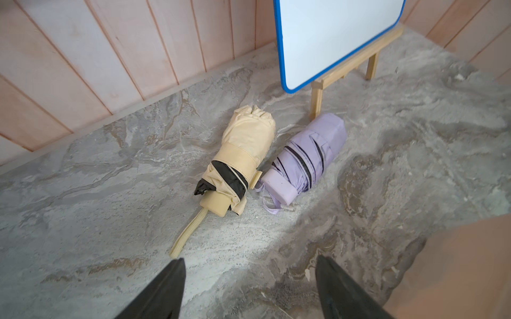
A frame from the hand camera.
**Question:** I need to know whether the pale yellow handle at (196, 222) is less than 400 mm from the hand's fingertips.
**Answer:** Yes

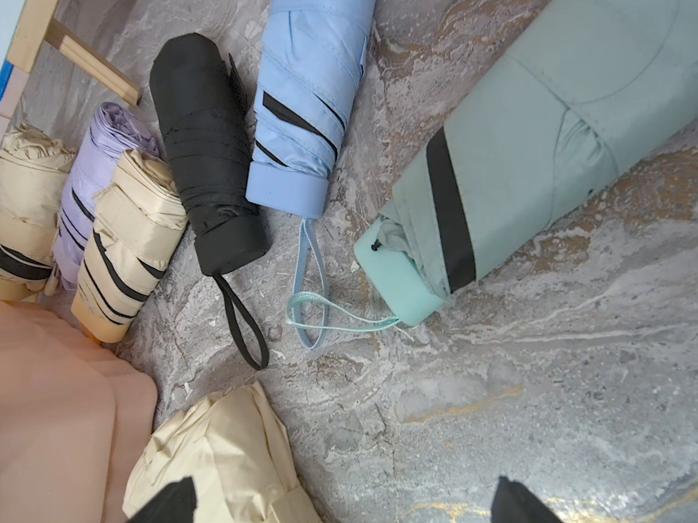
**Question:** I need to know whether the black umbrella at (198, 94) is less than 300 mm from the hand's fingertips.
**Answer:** Yes

